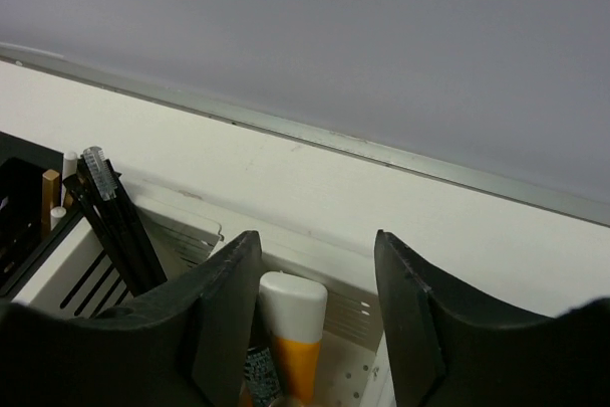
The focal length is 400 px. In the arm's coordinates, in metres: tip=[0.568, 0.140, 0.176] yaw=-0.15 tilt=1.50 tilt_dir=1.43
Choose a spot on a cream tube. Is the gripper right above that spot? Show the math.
Cream tube: pixel (293, 300)
Going straight down, the gripper lands at: (327, 293)
Gap right in the picture ≈ -0.017 m
Gap up in the picture ≈ -0.005 m
Picture right, in the arm's axes = (cos(yaw), sin(yaw)) = (cos(-0.15), sin(-0.15)) = (0.989, -0.149)
Picture up, in the arm's axes = (-sin(yaw), cos(yaw)) = (0.149, 0.989)
Move = gap right * picture right + gap up * picture up = -0.017 * (0.989, -0.149) + (-0.005) * (0.149, 0.989) = (-0.018, -0.002) m
Goal = tip + move = (0.568, 0.140) + (-0.018, -0.002) = (0.550, 0.138) m
Distance to move = sqrt((-0.018)^2 + (-0.002)^2) = 0.018 m
Lined up (within 0.02 m)? 0.018 < 0.02, so yes
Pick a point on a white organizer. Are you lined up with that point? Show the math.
White organizer: pixel (76, 283)
Going straight down, the gripper lands at: (327, 293)
Gap right in the picture ≈ -0.139 m
Gap up in the picture ≈ 0.011 m
Picture right, in the arm's axes = (cos(yaw), sin(yaw)) = (cos(-0.15), sin(-0.15)) = (0.989, -0.149)
Picture up, in the arm's axes = (-sin(yaw), cos(yaw)) = (0.149, 0.989)
Move = gap right * picture right + gap up * picture up = -0.139 * (0.989, -0.149) + 0.011 * (0.149, 0.989) = (-0.136, 0.032) m
Goal = tip + move = (0.568, 0.140) + (-0.136, 0.032) = (0.432, 0.172) m
Distance to move = sqrt((-0.136)^2 + 0.032^2) = 0.140 m
Lined up (within 0.02 m)? 0.140 >= 0.02, so no
